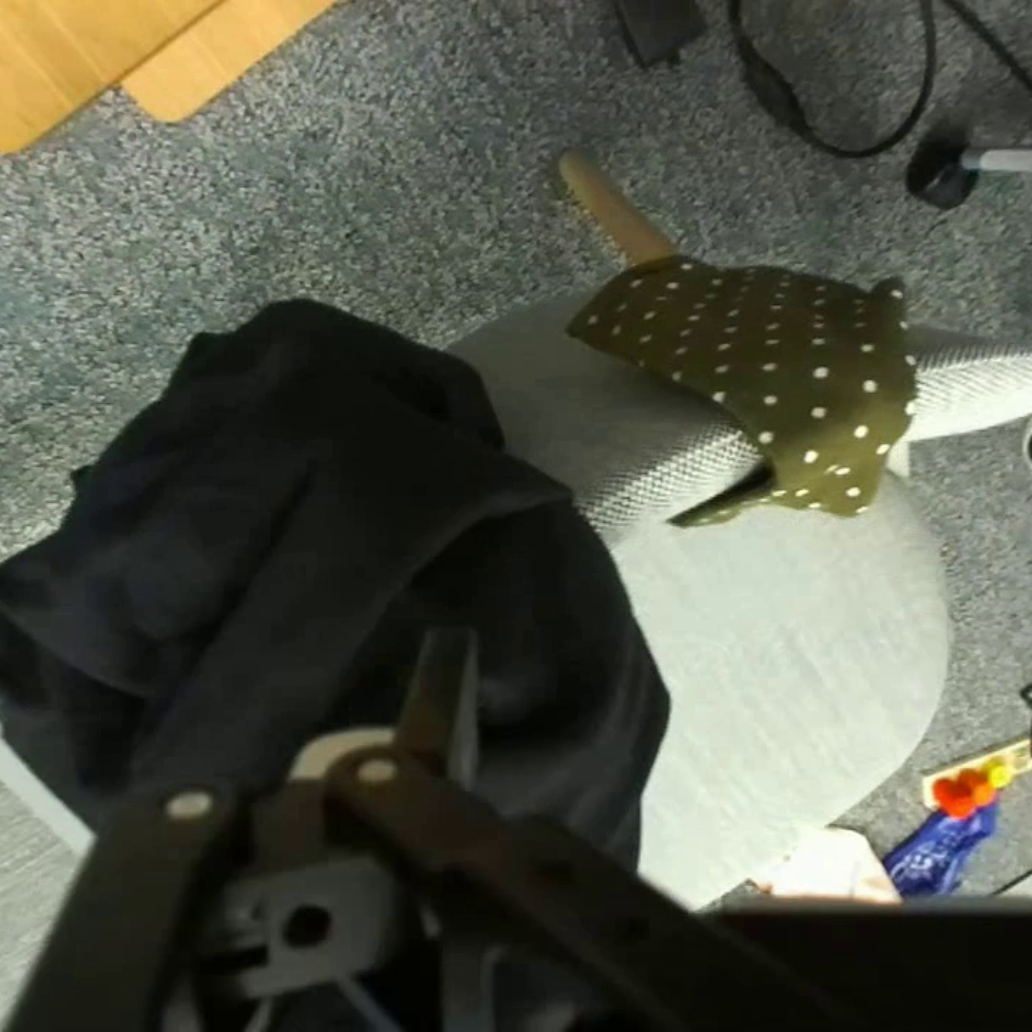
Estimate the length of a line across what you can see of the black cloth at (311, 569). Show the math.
True span ≈ 17.1 cm
Opposite edges: (27, 548), (625, 594)
Apparent span = √((625 - 27)² + (594 - 548)²) = 600 px
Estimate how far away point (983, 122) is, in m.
1.175
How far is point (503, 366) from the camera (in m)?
0.496
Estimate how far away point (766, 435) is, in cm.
32.1
